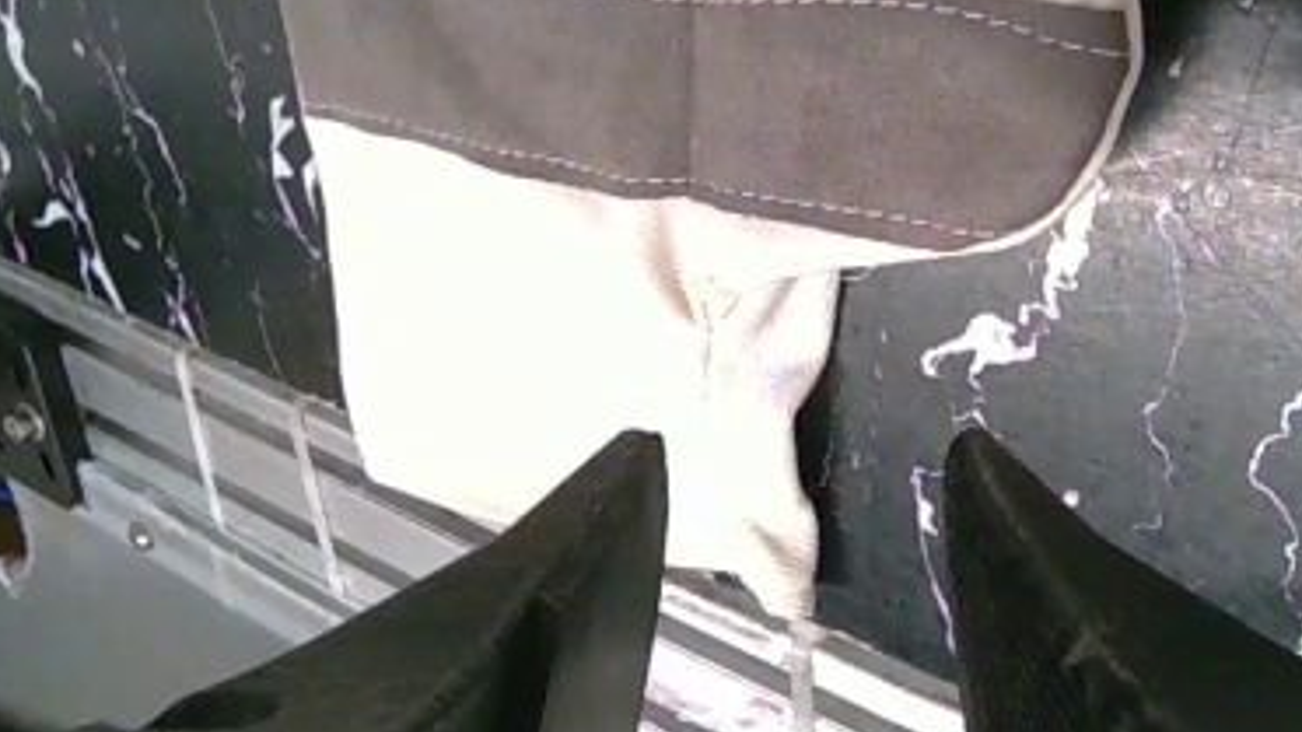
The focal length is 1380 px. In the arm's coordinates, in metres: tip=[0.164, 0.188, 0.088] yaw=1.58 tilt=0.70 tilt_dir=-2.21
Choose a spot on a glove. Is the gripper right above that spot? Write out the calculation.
Glove: pixel (621, 89)
Spot straight below the gripper: (1096, 222)
Error right in the image ≈ -0.080 m
Error up in the image ≈ 0.010 m
Image right, in the arm's axes = (cos(yaw), sin(yaw)) = (cos(1.58), sin(1.58)) = (-0.009, 1.000)
Image up, in the arm's axes = (-sin(yaw), cos(yaw)) = (-1.000, -0.009)
Move = error right × image right + error up × image up = -0.080 × (-0.009, 1.000) + 0.010 × (-1.000, -0.009) = (-0.009, -0.080) m
Goal = tip + move = (0.164, 0.188) + (-0.009, -0.080) = (0.155, 0.108) m
Distance to move = √((-0.009)² + (-0.080)²) = 0.081 m
Lined up (within 0.02 m)? 0.081 ≥ 0.02, so no
